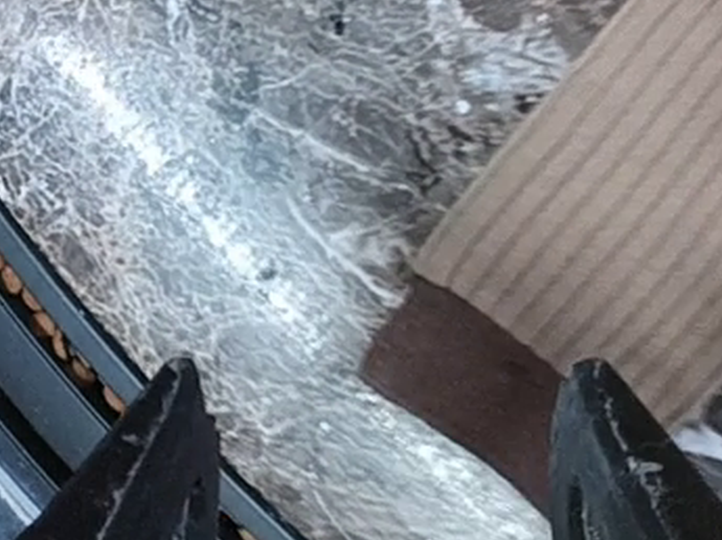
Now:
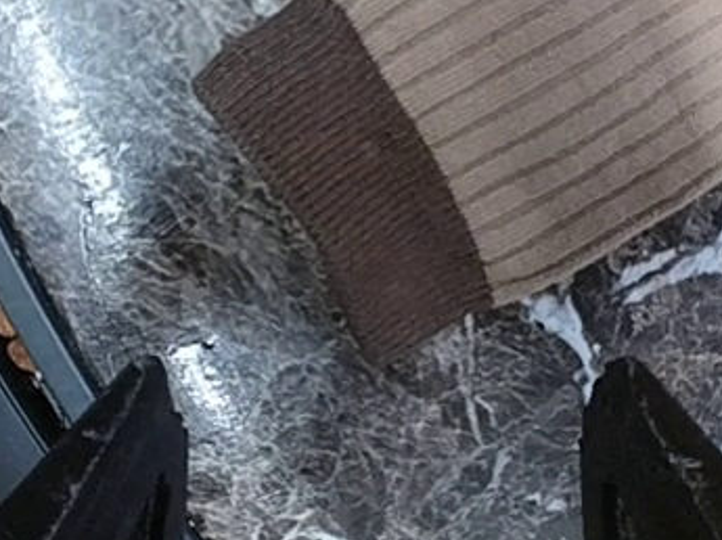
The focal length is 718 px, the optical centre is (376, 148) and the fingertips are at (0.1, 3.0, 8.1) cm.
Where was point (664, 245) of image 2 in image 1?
out of view
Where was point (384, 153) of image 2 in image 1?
[515, 377]
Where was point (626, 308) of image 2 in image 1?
out of view
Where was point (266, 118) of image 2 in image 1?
[418, 383]
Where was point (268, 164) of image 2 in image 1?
[431, 414]
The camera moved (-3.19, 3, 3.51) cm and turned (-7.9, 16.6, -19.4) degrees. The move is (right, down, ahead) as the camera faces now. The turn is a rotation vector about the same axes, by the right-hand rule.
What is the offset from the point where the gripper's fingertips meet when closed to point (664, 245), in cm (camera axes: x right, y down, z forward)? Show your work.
In image 1: out of view, so can't triangulate
Estimated depth ≈ 15.2 cm
Right of the camera ≈ 6.5 cm
Down from the camera ≈ 2.2 cm
Offset = (right, down, depth) - fingertips = (6.5, 2.2, 15.2) - (0.1, 3.0, 8.1) = (6.4, -0.8, 7.1) cm
Is that point where the fingertips would close? no
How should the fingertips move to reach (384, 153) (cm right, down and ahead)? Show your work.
In image 1: (515, 377)
Lens distortion: small
Corrected for the turn = (515, 377) rotated by (7.9, -16.6, 19.4) degrees = (243, 270)
Disparity in x = 243 - 384 = -141 px
Pixels from centre = 243 - 376 = -133 px
Depth = (focal length * move right - pixels from centre * move ahead) / disparity = (718 * (-3.19) - (-133) * 3.51) / (-141) = (-2290.42 - (-466.83)) / (-141) = -1823.59 / (-141) = 12.9 cm
Right of the camera = (x - centre x) * depth / focal length = (384 - 376) * 12.9 / 718 = 0.1 cm
Down from the camera = (y - centre y) * depth / focal length = (153 - 148) * 12.9 / 718 = 0.1 cm
Offset = (right, down, depth) - fingertips = (0.1, 0.1, 12.9) - (0.1, 3.0, 8.1) = (0.0, -2.9, 4.8) cm
Is that point where the fingertips would close? no
